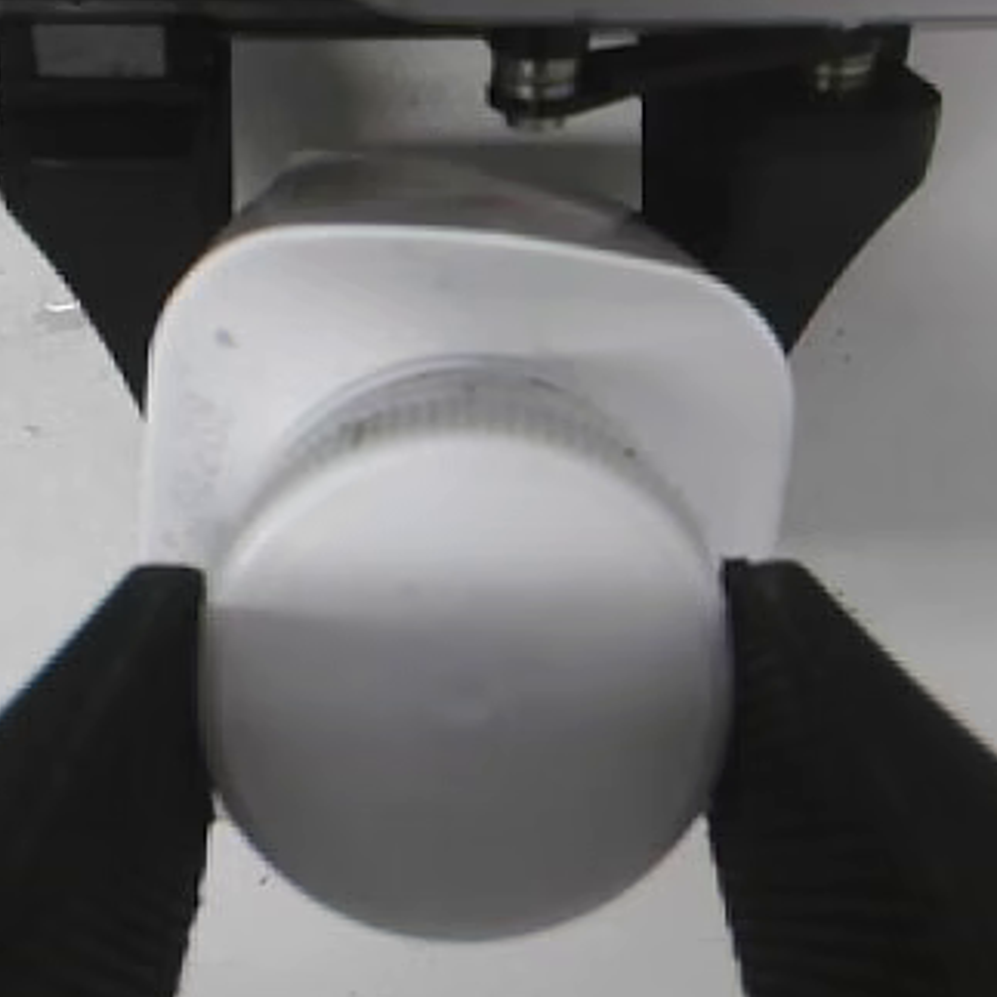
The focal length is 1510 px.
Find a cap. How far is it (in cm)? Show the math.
Position in the image: (467, 717)
Opposite edges: (205, 651), (723, 651)
Span in the image = 723 - 205 = 518 px
True span: about 3.6 cm
Distance = focal length * true span / span in the image = 1510 * 3.6 / 518 = 10.5 cm
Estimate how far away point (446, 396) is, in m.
0.112
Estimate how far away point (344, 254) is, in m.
0.125
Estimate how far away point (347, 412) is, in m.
0.115
